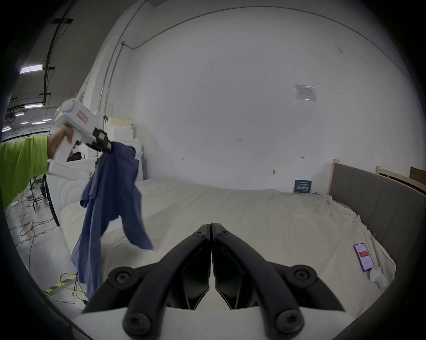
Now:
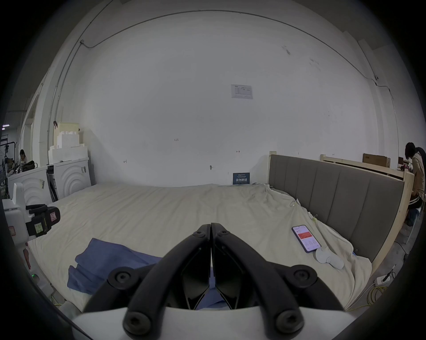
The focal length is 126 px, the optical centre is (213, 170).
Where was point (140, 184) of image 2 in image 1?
[197, 182]
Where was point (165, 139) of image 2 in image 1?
[227, 139]
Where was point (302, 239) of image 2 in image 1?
[361, 257]
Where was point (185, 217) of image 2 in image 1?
[254, 226]
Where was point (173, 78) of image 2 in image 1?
[233, 77]
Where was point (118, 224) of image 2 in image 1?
[180, 227]
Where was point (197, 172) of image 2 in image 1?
[259, 175]
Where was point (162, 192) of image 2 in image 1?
[223, 194]
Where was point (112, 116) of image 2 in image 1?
[168, 113]
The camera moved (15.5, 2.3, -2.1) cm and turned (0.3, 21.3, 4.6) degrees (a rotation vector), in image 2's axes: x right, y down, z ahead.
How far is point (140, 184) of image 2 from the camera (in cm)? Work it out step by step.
Match in image 1: (197, 182)
Lens distortion: too large to triangulate
Depth: about 124.7 cm
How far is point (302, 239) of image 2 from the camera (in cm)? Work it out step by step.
Match in image 1: (361, 257)
Lens distortion: too large to triangulate
Depth: about 38.0 cm
